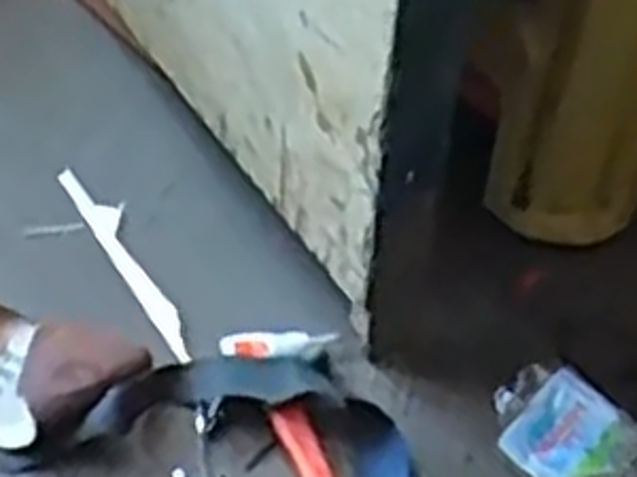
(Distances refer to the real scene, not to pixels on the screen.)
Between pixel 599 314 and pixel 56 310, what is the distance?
0.39m

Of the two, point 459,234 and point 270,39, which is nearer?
point 270,39

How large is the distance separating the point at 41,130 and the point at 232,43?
0.23 m

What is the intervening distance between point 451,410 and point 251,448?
14.5 centimetres

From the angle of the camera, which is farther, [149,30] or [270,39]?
[149,30]

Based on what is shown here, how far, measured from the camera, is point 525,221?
1.03 m

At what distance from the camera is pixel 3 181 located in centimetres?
104.8

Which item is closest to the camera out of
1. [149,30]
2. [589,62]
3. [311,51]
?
[311,51]

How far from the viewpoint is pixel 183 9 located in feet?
3.22

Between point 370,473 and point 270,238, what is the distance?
0.23 meters

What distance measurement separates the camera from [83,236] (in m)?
1.02

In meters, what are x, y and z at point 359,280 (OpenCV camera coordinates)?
(0.027, 0.028, 0.904)

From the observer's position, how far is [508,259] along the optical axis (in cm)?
102.4

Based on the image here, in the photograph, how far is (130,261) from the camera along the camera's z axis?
0.99 meters

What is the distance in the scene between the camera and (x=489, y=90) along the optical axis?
99.1 centimetres

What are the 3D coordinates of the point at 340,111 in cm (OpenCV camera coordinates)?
(1.3, -7.8, 83.5)

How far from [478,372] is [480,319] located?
0.134 feet

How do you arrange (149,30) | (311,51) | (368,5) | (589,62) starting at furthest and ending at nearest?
(149,30)
(589,62)
(311,51)
(368,5)

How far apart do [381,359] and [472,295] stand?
10.2 centimetres

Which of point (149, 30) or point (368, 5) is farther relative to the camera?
point (149, 30)

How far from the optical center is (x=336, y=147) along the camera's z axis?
85.9 cm

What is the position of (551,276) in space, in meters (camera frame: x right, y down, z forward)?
(0.170, 0.028, 1.014)

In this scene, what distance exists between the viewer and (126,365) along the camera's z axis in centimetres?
89.5
